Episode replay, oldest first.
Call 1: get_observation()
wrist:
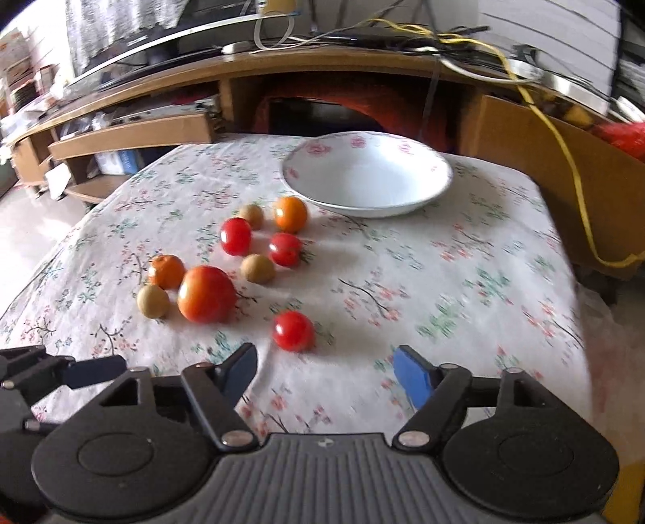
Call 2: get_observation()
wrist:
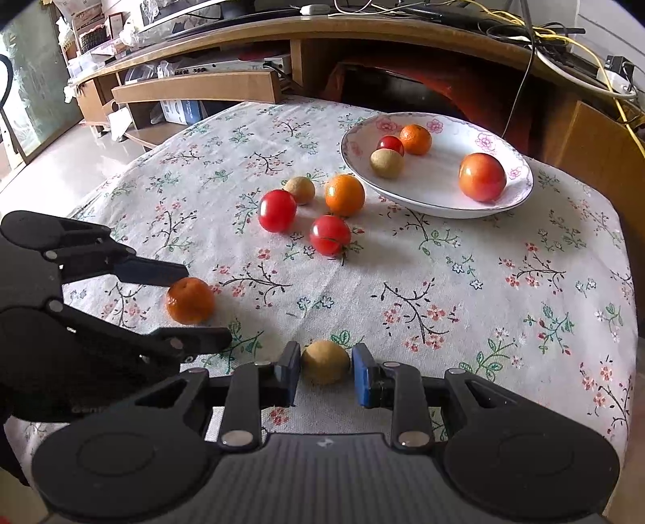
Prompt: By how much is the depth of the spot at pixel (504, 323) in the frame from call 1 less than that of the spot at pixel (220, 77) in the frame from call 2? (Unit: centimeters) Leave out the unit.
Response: 21.7

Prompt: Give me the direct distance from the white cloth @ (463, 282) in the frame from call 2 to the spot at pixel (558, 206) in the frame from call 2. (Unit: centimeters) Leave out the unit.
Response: 16.8

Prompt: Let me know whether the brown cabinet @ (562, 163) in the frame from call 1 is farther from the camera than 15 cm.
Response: yes

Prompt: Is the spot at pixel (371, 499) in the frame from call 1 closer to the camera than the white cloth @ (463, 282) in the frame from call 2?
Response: yes

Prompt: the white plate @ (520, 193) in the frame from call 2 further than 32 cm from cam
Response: no

